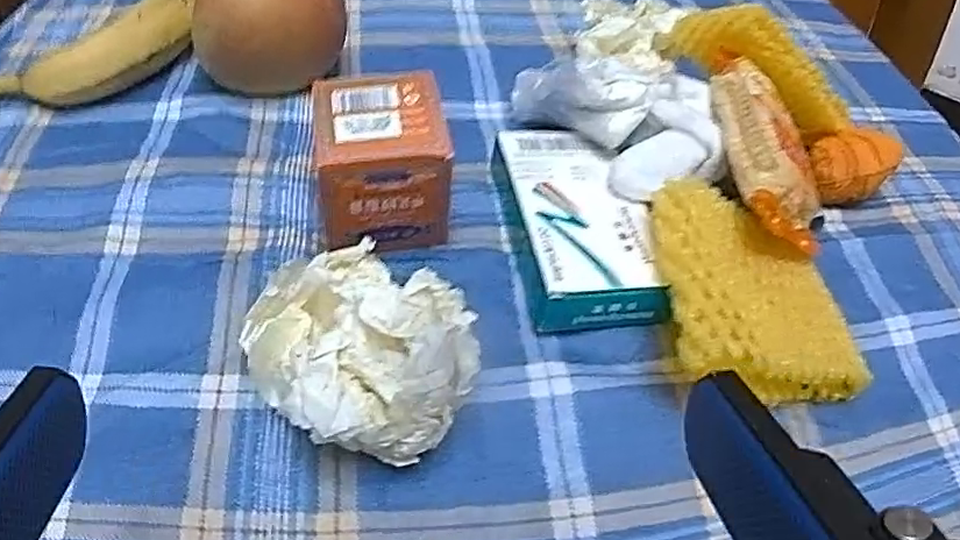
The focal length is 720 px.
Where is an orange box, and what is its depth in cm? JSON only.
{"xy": [383, 136], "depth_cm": 23.5}
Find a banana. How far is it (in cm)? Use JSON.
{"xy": [150, 36], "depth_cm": 33.0}
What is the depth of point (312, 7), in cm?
31.0
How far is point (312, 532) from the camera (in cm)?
18.0
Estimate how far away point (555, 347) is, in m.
0.230
